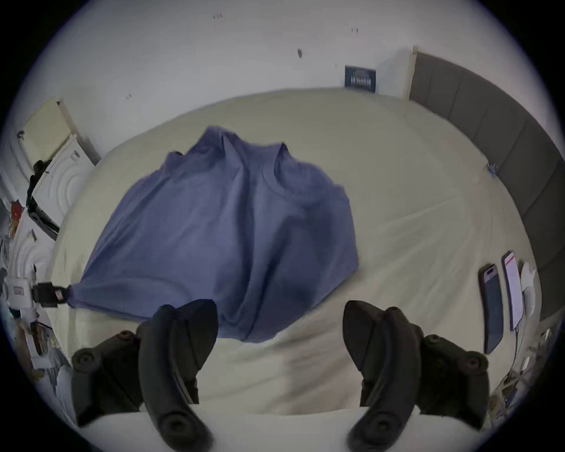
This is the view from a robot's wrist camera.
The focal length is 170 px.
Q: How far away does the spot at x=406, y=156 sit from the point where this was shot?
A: The spot at x=406, y=156 sits about 0.262 m away.
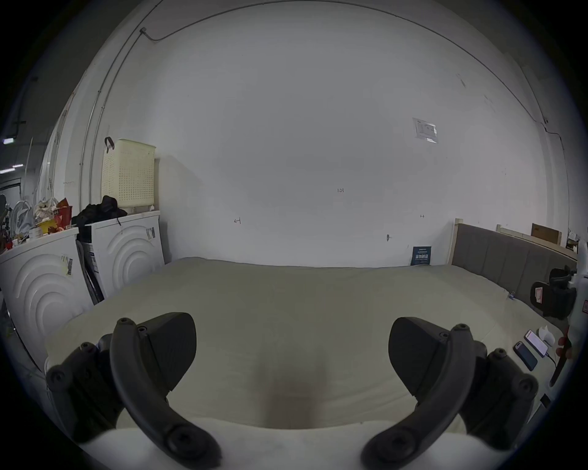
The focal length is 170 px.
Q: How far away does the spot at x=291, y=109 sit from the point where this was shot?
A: The spot at x=291, y=109 sits about 0.901 m away.
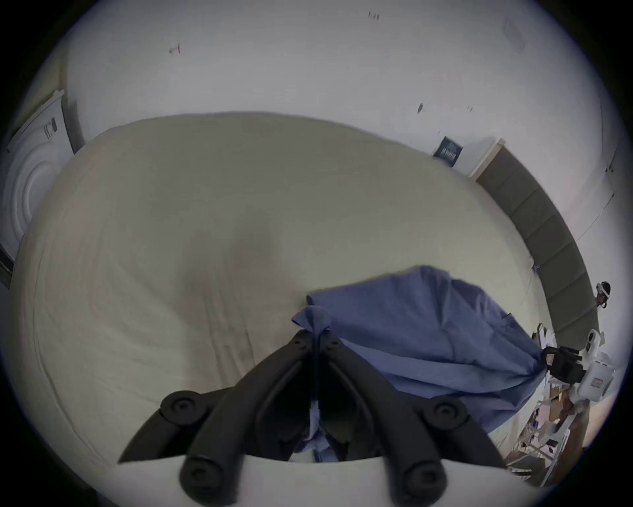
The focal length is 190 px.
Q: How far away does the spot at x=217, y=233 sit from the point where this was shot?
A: The spot at x=217, y=233 sits about 0.218 m away.
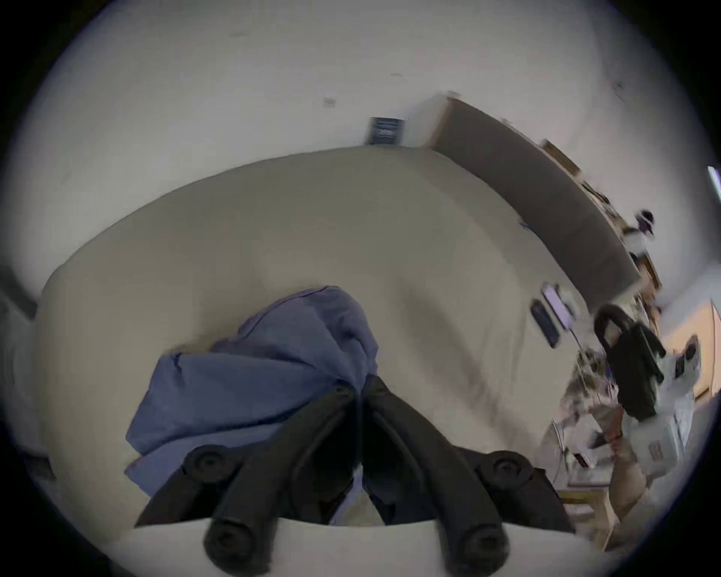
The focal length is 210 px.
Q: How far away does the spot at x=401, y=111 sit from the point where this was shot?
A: The spot at x=401, y=111 sits about 0.740 m away.
